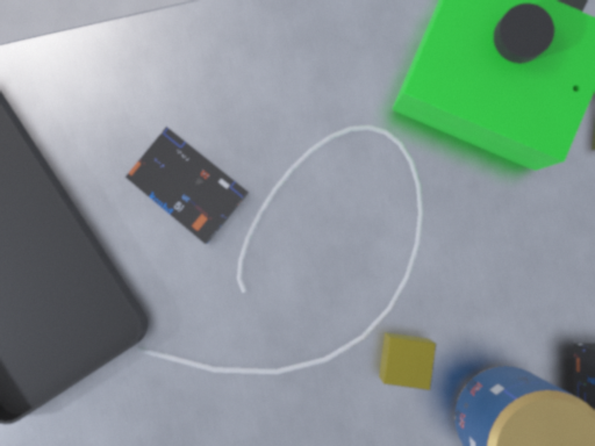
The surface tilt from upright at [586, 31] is 90°.
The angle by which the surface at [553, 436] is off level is 0°.
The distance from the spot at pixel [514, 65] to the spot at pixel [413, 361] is 8.3 in.
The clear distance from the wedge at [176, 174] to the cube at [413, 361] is 5.6 in.
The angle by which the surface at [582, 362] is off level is 90°.
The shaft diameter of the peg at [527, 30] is 1.4 in.
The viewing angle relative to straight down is 2°.
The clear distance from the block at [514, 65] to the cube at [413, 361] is 5.6 in.
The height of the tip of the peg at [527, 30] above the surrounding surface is 0.7 in.
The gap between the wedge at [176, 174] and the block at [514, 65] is 4.8 in.
